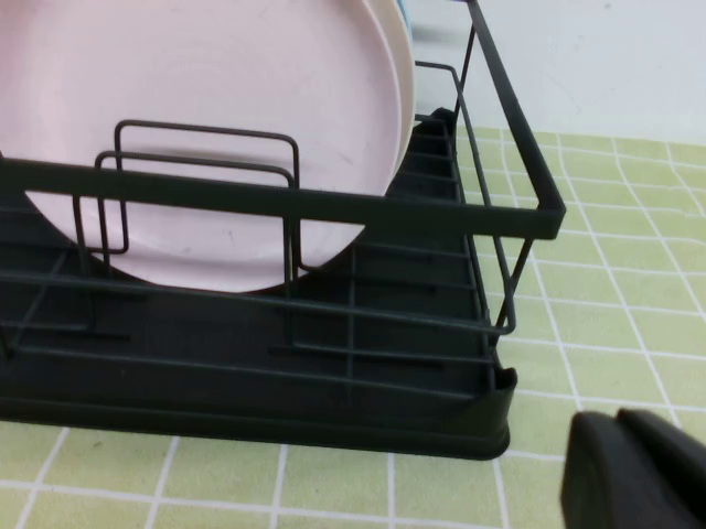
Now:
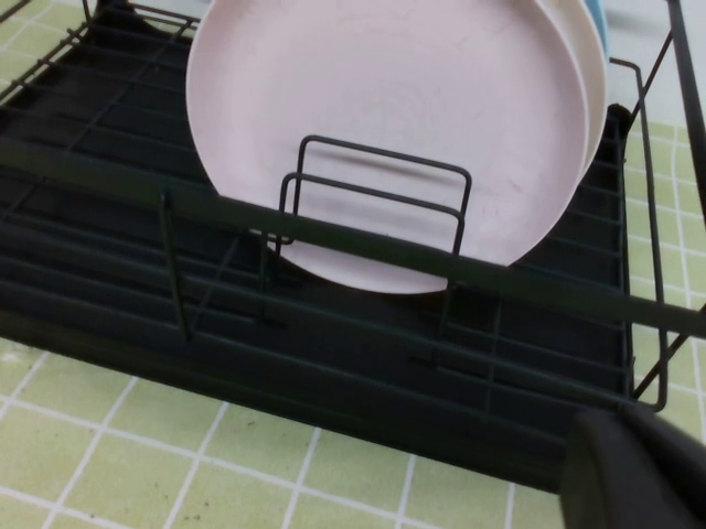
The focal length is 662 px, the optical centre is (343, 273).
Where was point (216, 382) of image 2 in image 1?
[51, 403]
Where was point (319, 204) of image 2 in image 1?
hidden
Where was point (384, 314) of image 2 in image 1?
[238, 311]
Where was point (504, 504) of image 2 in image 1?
[385, 474]
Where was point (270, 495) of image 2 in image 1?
[125, 513]
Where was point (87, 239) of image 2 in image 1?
out of view
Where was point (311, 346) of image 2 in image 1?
[159, 351]
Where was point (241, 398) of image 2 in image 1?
[82, 417]
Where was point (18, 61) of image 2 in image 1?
out of view
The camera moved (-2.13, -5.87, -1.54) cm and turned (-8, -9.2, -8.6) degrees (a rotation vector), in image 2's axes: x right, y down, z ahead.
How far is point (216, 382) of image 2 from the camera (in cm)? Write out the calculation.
Same point in image 1: (51, 403)
Lens distortion: small
Corrected for the turn = (51, 403) rotated by (8, 9.2, 8.6) degrees = (165, 270)
Disparity in y = 270 - 382 = -112 px
Pixels from centre = 270 - 273 = -3 px
Depth = (focal length * move down - pixels from centre * move ahead) / disparity = (662 * (-5.87) - (-3) * (-1.54)) / (-112) = (-3885.94 - 4.62) / (-112) = -3890.56 / (-112) = 34.7 cm
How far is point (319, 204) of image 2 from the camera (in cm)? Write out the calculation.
Same point in image 1: hidden, so can't triangulate
Depth by eye: about 36.6 cm
